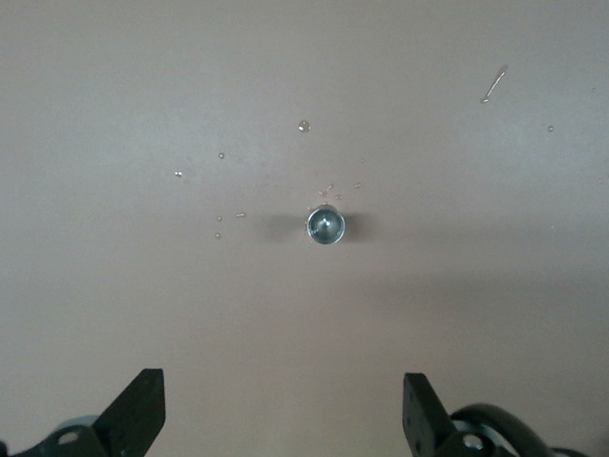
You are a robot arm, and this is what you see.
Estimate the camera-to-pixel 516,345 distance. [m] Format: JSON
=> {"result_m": 0.65}
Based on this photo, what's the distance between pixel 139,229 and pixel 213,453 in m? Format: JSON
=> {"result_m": 0.40}
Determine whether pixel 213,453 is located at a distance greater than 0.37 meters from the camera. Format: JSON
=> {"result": true}
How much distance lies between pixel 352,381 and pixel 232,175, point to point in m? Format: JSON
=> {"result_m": 0.39}
